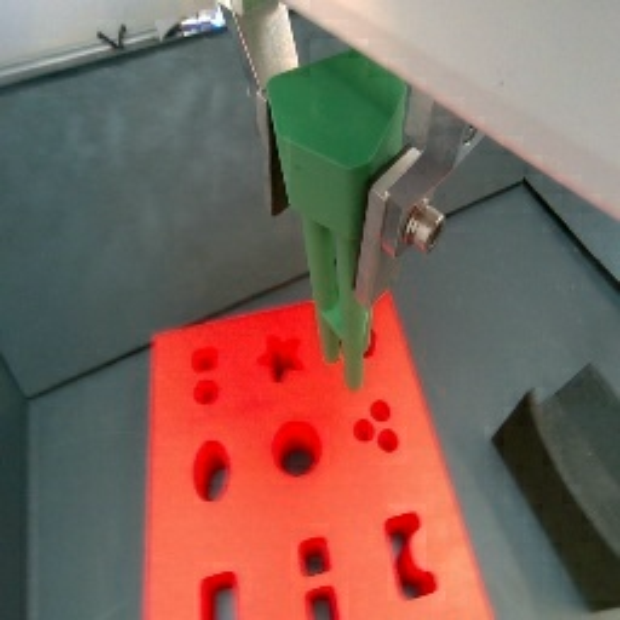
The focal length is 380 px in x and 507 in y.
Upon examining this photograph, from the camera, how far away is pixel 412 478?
0.295 metres

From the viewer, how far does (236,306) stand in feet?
1.404

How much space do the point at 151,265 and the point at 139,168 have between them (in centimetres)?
7.4

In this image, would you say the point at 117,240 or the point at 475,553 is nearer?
the point at 475,553

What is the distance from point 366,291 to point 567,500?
0.263 m

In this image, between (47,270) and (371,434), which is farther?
(47,270)

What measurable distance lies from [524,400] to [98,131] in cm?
42.6

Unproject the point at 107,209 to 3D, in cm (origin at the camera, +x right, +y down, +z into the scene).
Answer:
(-19.4, -7.7, 37.5)

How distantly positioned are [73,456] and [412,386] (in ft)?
1.042

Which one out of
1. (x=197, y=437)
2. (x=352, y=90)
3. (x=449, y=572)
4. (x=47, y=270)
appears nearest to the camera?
(x=352, y=90)

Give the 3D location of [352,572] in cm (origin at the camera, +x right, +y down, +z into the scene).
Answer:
(3.5, 13.8, 26.6)

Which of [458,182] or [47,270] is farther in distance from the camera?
[458,182]

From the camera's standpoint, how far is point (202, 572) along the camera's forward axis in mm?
266

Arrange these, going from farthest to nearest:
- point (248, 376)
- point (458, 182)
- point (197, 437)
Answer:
point (458, 182)
point (248, 376)
point (197, 437)

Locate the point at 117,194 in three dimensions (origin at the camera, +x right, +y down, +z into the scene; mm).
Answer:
(-185, -88, 376)

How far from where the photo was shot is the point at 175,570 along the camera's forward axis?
0.876 ft

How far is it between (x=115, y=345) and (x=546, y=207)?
0.545m

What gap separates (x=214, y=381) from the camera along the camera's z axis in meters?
0.334

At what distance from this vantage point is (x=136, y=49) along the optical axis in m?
0.366

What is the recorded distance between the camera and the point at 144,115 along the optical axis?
0.373 metres

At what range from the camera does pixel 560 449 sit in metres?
0.349

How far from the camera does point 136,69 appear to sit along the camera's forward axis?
0.366m

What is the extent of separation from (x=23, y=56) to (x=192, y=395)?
0.732 metres
